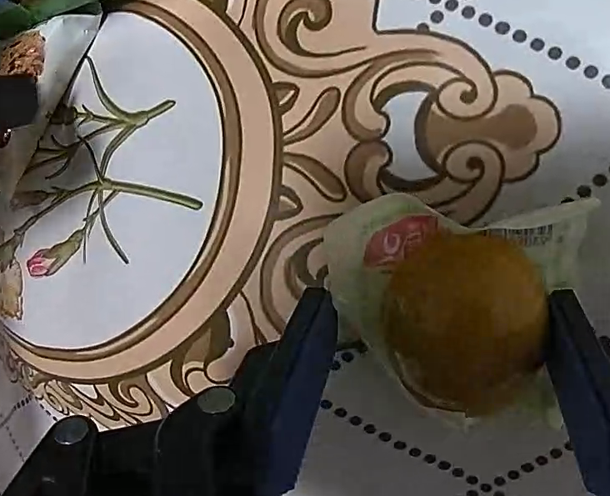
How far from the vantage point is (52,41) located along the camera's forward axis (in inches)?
7.44

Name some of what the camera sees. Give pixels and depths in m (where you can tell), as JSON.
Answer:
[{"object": "wrapped round brown pastry", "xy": [465, 321], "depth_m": 0.093}, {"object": "clear packet", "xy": [49, 70]}]

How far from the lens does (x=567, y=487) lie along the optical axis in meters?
0.126

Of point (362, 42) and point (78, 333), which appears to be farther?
point (78, 333)

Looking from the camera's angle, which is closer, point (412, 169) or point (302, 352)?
point (302, 352)

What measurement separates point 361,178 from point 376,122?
1.6 centimetres

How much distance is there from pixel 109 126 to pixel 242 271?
8.3 centimetres

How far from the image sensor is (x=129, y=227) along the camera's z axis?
7.39 inches

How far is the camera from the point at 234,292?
16.8 cm

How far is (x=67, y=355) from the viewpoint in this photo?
21.3cm

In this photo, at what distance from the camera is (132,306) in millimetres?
189

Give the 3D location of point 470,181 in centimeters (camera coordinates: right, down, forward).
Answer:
(4.3, -1.7, 12.9)

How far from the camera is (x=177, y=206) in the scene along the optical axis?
17.7 centimetres

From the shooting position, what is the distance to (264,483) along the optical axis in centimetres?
6.8

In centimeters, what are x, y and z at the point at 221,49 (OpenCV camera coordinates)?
(-3.1, -6.6, 16.6)

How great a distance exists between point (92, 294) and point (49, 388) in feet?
0.225

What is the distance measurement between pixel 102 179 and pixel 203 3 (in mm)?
78

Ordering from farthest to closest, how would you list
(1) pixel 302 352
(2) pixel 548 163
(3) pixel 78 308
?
(3) pixel 78 308 > (2) pixel 548 163 > (1) pixel 302 352
